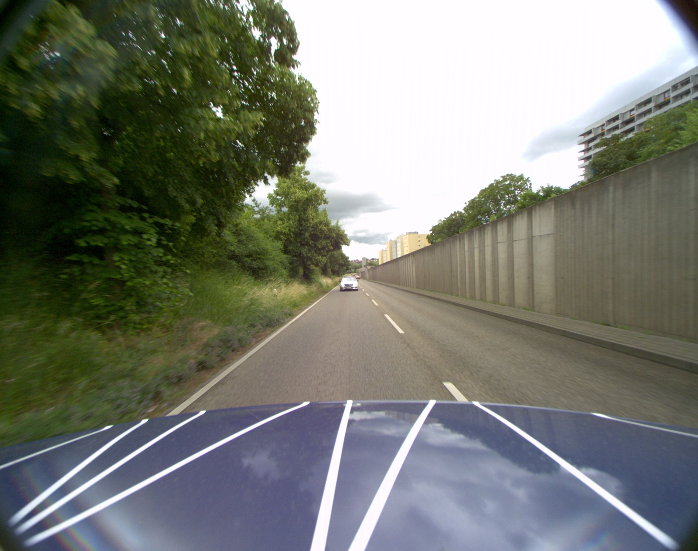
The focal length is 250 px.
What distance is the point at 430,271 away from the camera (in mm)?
17536

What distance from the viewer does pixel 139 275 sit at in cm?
478

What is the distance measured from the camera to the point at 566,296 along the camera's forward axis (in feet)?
21.3

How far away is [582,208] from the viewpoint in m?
5.91

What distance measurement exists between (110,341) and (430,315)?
30.1ft

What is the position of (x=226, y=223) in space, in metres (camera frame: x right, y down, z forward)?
(-3.47, -1.54, 6.89)

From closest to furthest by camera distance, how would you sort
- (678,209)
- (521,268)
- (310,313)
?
1. (678,209)
2. (521,268)
3. (310,313)

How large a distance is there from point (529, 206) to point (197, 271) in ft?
174

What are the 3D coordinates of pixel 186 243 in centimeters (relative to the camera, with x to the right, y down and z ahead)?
(-425, -90, 636)

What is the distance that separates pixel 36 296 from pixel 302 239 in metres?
18.7

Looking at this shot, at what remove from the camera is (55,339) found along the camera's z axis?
3.64 metres

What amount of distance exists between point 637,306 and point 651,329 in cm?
46

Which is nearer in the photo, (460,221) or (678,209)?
(678,209)

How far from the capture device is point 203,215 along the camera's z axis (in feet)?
19.7

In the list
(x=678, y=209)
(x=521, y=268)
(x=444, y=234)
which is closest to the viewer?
(x=678, y=209)

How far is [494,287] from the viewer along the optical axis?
9764 mm

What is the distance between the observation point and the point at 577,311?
6191 mm

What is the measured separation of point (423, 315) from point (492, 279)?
318 centimetres

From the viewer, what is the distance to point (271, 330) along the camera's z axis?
7691mm

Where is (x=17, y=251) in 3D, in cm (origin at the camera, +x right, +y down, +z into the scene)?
(-717, -57, 528)

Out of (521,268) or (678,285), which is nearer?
(678,285)

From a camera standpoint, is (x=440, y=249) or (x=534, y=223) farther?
(x=440, y=249)

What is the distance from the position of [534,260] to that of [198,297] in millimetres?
10211
